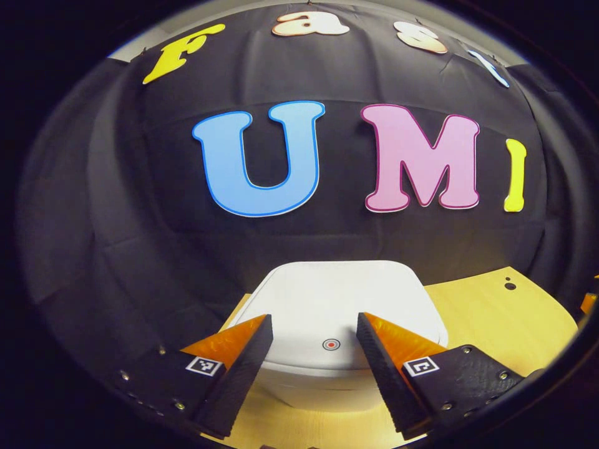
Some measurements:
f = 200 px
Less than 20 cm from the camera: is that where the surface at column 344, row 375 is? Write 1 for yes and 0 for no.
1

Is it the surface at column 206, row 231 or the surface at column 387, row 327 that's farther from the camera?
That's the surface at column 206, row 231.

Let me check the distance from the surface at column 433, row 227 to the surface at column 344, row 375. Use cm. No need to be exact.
Straight line: 52 cm.

